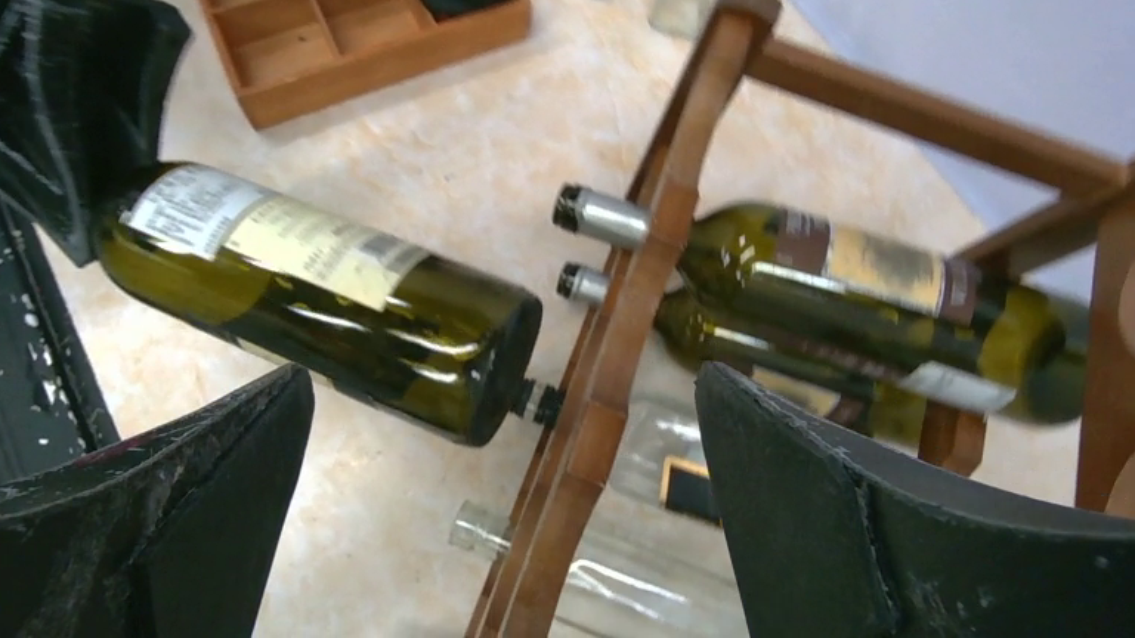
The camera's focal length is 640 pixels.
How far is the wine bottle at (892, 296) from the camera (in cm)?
35.0
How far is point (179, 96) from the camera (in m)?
0.554
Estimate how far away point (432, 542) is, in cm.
45.0
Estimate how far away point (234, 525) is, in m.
0.105
